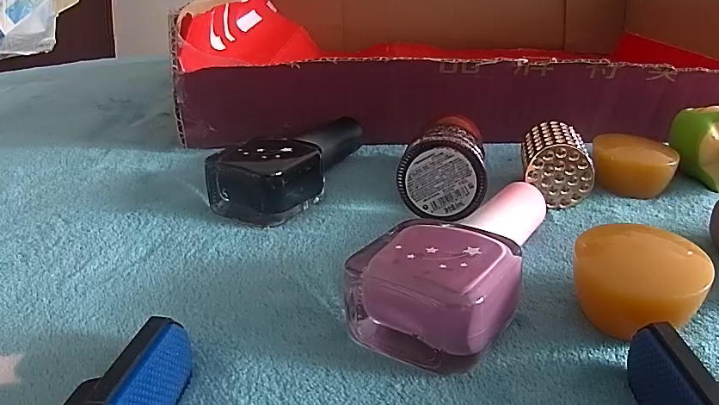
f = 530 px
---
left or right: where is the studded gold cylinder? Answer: right
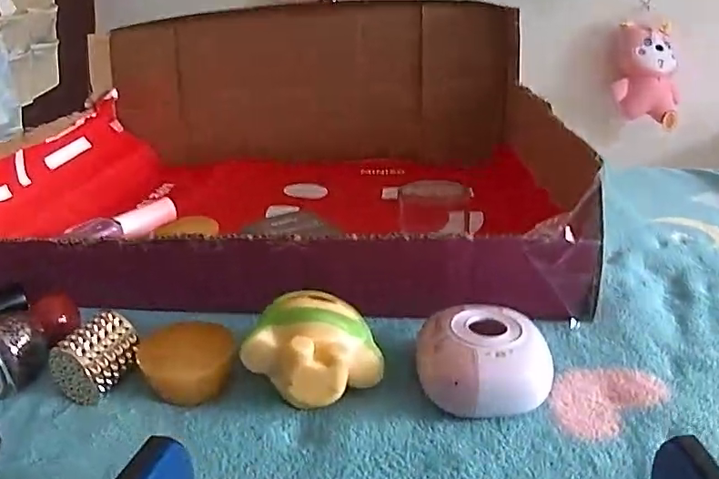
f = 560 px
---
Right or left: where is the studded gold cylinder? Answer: left
